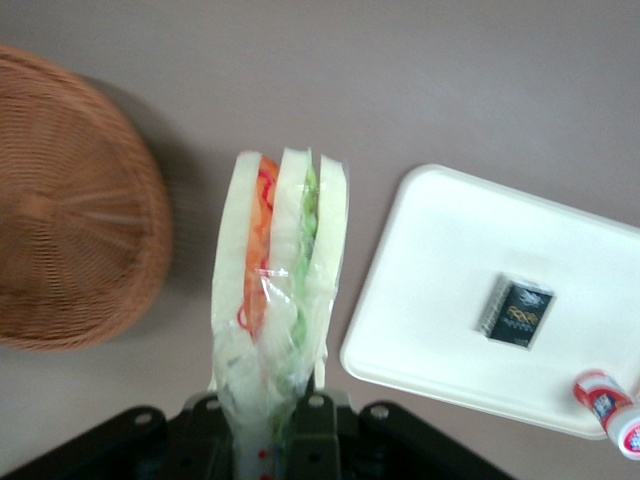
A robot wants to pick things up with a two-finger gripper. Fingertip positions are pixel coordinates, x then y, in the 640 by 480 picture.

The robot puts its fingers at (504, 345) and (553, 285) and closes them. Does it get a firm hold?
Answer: Yes

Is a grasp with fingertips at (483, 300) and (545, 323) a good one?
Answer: Yes

